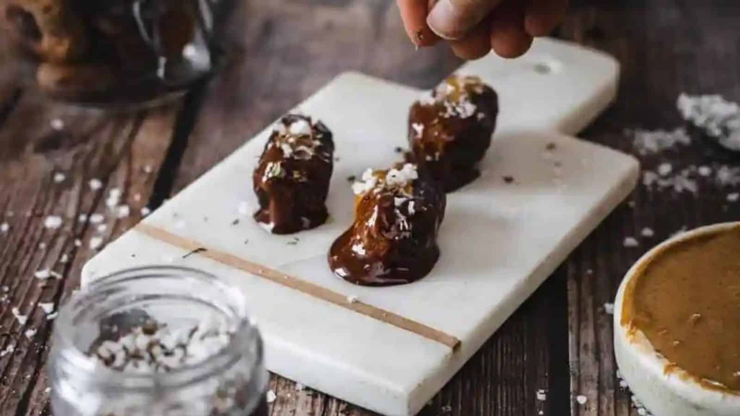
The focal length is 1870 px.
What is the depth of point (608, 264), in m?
0.693
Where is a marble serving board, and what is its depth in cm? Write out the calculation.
Pixel: (473, 226)
Edge pixels: (82, 279), (624, 155)
Size in the image = √((624 - 82)² + (279 - 155)²) = 556 px
Real size ≈ 20.5 cm
Distance = focal length × real size / size in the image = 1870 × 20.5 / 556 = 68.9 cm
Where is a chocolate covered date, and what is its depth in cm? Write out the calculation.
Pixel: (391, 229)
Edge pixels: (360, 284), (422, 172)
Size in the image = √((422 - 360)² + (284 - 172)²) = 128 px
Real size ≈ 4.5 cm
Distance = focal length × real size / size in the image = 1870 × 4.5 / 128 = 65.7 cm
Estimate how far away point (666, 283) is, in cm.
63.7
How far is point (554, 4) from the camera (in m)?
0.680
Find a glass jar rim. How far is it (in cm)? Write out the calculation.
Pixel: (155, 377)
Edge pixels: (54, 338), (258, 333)
Size in the image = √((258 - 54)² + (338 - 333)²) = 204 px
Real size ≈ 6.0 cm
Distance = focal length × real size / size in the image = 1870 × 6.0 / 204 = 55.0 cm
